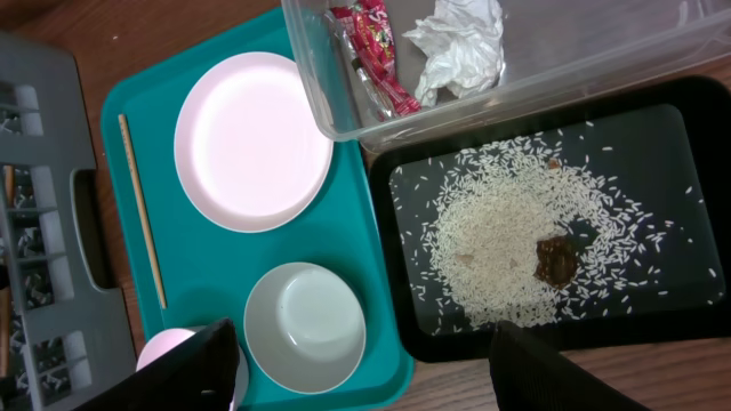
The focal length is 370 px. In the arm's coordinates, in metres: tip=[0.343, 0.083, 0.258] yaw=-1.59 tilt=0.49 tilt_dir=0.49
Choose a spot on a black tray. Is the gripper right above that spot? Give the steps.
Black tray: pixel (689, 102)
Where the gripper would land: (433, 240)
Offset right in the image ≈ 0.196 m
Offset up in the image ≈ 0.116 m
Image right, in the arm's axes = (cos(yaw), sin(yaw)) = (cos(-1.59), sin(-1.59)) = (-0.019, -1.000)
Image up, in the arm's axes = (-sin(yaw), cos(yaw)) = (1.000, -0.019)
Move = offset right * image right + offset up * image up = 0.196 * (-0.019, -1.000) + 0.116 * (1.000, -0.019) = (0.112, -0.198) m
New position = tip + move = (0.343, 0.083) + (0.112, -0.198) = (0.455, -0.115) m
Distance to move = sqrt(0.112^2 + (-0.198)^2) = 0.227 m
Lined up (within 0.02 m)? 0.227 >= 0.02, so no
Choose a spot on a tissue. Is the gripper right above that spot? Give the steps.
Tissue: pixel (458, 34)
Where the gripper would land: (433, 240)
Offset right in the image ≈ 0.023 m
Offset up in the image ≈ 0.171 m
Image right, in the arm's axes = (cos(yaw), sin(yaw)) = (cos(-1.59), sin(-1.59)) = (-0.019, -1.000)
Image up, in the arm's axes = (-sin(yaw), cos(yaw)) = (1.000, -0.019)
Move = offset right * image right + offset up * image up = 0.023 * (-0.019, -1.000) + 0.171 * (1.000, -0.019) = (0.171, -0.026) m
New position = tip + move = (0.343, 0.083) + (0.171, -0.026) = (0.514, 0.057) m
Distance to move = sqrt(0.171^2 + (-0.026)^2) = 0.173 m
Lined up (within 0.02 m)? 0.173 >= 0.02, so no
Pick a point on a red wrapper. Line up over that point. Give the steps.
Red wrapper: pixel (361, 17)
Where the gripper would land: (433, 240)
Offset right in the image ≈ -0.066 m
Offset up in the image ≈ 0.210 m
Image right, in the arm's axes = (cos(yaw), sin(yaw)) = (cos(-1.59), sin(-1.59)) = (-0.019, -1.000)
Image up, in the arm's axes = (-sin(yaw), cos(yaw)) = (1.000, -0.019)
Move = offset right * image right + offset up * image up = -0.066 * (-0.019, -1.000) + 0.210 * (1.000, -0.019) = (0.211, 0.062) m
New position = tip + move = (0.343, 0.083) + (0.211, 0.062) = (0.554, 0.145) m
Distance to move = sqrt(0.211^2 + 0.062^2) = 0.220 m
Lined up already (within 0.02 m)? 0.220 >= 0.02, so no
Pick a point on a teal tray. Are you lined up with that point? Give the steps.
Teal tray: pixel (217, 260)
Where the gripper would land: (433, 240)
Offset right in the image ≈ -0.239 m
Offset up in the image ≈ -0.032 m
Image right, in the arm's axes = (cos(yaw), sin(yaw)) = (cos(-1.59), sin(-1.59)) = (-0.019, -1.000)
Image up, in the arm's axes = (-sin(yaw), cos(yaw)) = (1.000, -0.019)
Move = offset right * image right + offset up * image up = -0.239 * (-0.019, -1.000) + (-0.032) * (1.000, -0.019) = (-0.027, 0.240) m
New position = tip + move = (0.343, 0.083) + (-0.027, 0.240) = (0.316, 0.323) m
Distance to move = sqrt((-0.027)^2 + 0.240^2) = 0.242 m
Lined up (within 0.02 m)? 0.242 >= 0.02, so no
